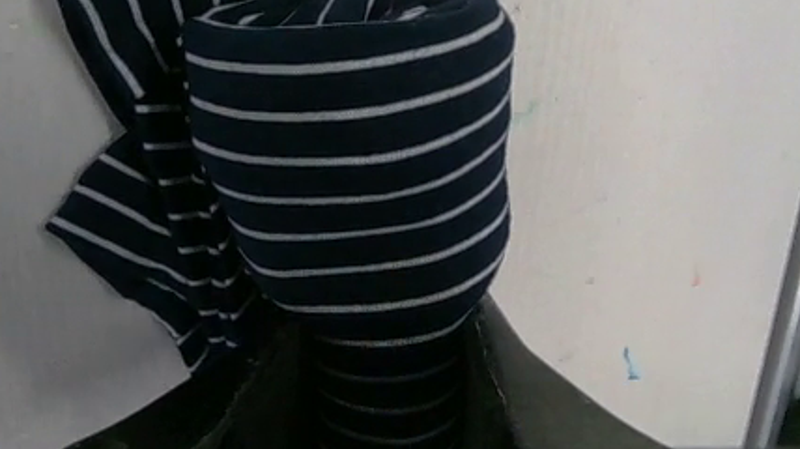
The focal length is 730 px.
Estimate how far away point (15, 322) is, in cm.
12.5
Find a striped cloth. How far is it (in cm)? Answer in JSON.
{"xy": [301, 171], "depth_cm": 10.9}
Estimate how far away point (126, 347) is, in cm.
13.8
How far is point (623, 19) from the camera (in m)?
0.186
